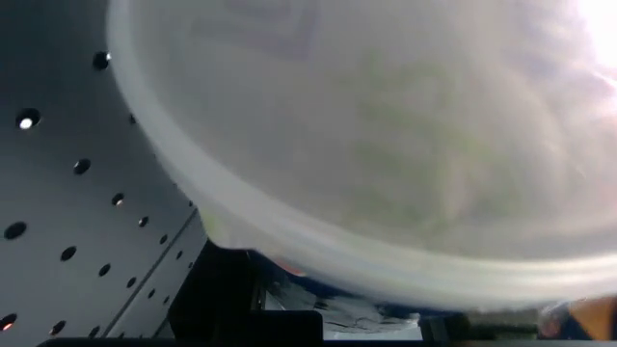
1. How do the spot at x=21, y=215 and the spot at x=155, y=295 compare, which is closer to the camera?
spot at x=21, y=215
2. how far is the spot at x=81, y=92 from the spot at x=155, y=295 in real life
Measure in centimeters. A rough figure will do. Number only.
12
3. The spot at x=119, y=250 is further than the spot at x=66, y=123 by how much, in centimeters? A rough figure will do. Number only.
4
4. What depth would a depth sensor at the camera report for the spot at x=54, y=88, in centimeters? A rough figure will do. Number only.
8
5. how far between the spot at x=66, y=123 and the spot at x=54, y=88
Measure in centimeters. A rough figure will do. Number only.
1
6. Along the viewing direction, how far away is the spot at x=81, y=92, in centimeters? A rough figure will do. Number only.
9
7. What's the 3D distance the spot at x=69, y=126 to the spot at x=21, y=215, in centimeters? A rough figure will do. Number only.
3
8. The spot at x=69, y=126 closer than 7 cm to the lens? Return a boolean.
False
